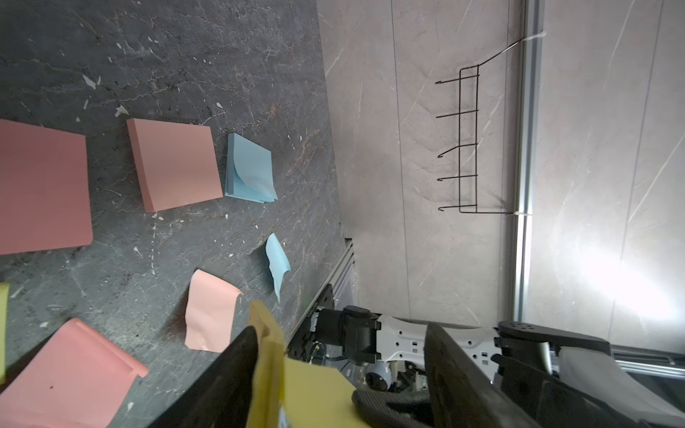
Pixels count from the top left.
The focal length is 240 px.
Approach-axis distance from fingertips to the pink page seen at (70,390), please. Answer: Looks like 1.2 inches.
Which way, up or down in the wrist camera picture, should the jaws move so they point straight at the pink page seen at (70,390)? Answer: Down, in the image.
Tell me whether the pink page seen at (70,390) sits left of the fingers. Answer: yes
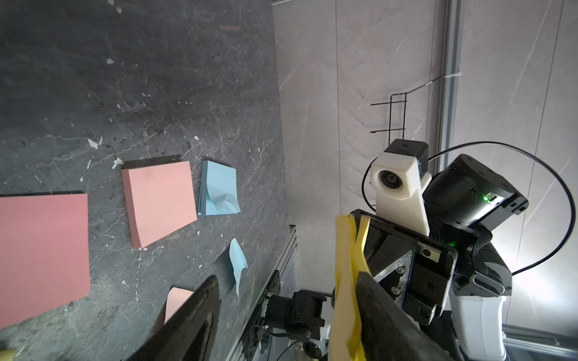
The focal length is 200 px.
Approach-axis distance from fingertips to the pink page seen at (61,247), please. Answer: Looks like 1.9 inches.
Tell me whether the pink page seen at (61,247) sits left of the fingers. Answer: yes
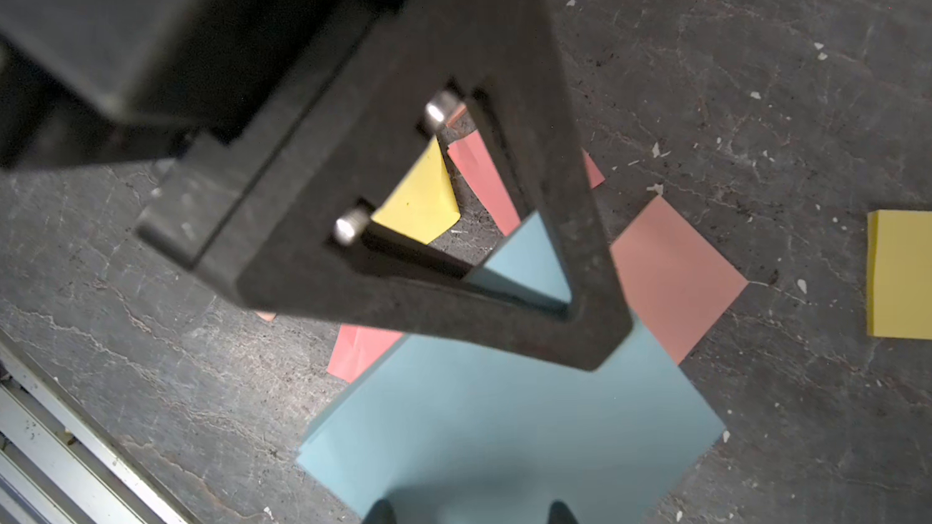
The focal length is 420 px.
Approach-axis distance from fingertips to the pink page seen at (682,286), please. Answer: Looks like 7.0 inches.
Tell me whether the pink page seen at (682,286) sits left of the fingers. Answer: no
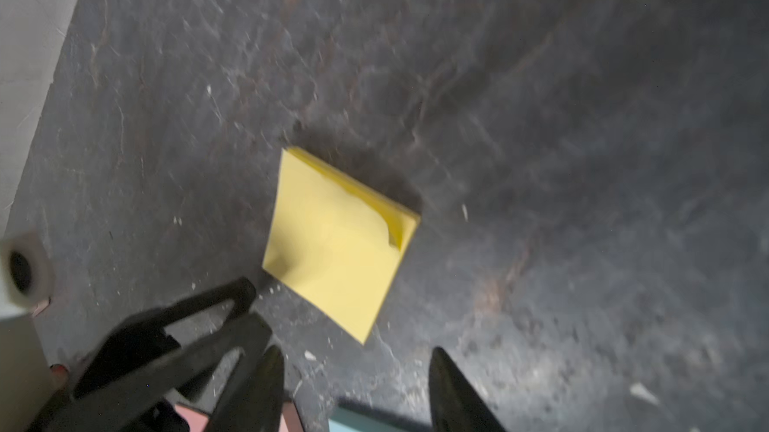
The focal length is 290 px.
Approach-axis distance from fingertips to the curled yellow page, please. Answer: Looks like 2.6 inches.
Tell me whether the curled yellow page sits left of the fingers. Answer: yes
